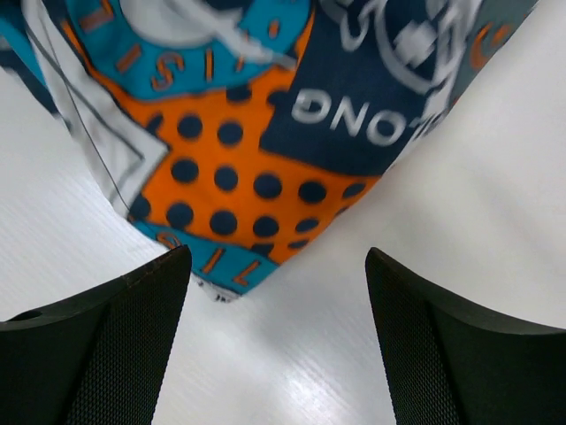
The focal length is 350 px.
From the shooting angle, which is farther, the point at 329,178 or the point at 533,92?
the point at 533,92

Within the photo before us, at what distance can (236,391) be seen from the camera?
23.8cm

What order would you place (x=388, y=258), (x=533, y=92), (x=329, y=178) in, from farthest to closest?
(x=533, y=92) → (x=329, y=178) → (x=388, y=258)

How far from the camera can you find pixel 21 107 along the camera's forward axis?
0.204 meters

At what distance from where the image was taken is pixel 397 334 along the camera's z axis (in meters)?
0.104

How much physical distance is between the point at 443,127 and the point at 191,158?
144 mm

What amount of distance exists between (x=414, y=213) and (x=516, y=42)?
11.1 centimetres

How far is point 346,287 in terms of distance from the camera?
22.2cm

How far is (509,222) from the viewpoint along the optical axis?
21.3 cm

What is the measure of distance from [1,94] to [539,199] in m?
0.329

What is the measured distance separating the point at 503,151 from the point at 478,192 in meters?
0.028

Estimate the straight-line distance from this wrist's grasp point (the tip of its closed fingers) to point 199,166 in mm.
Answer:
57

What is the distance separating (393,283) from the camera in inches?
4.21

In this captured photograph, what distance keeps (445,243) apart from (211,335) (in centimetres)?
16.2

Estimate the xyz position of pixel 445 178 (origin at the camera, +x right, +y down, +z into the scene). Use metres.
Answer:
(0.093, -0.019, 0.209)

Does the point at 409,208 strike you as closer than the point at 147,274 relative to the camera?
No

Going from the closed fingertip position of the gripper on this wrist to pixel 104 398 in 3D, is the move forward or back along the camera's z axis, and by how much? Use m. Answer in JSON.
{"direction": "back", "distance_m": 0.067}

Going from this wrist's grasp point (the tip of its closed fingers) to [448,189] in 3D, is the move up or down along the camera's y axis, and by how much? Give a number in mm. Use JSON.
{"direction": "up", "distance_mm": 31}

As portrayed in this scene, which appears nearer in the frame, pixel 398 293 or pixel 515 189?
pixel 398 293

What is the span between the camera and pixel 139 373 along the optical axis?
0.329ft

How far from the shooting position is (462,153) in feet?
0.675

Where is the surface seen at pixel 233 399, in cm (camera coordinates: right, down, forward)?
(-4.0, 13.2, 23.9)

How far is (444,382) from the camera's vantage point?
7.2cm

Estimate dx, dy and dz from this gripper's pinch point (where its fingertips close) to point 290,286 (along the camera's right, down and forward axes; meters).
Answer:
(0.006, 0.030, 0.074)

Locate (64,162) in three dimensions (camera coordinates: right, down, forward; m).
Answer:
(-0.139, -0.029, 0.210)

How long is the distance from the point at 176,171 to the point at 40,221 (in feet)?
0.389

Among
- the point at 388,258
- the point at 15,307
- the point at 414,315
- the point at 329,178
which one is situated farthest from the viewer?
the point at 15,307
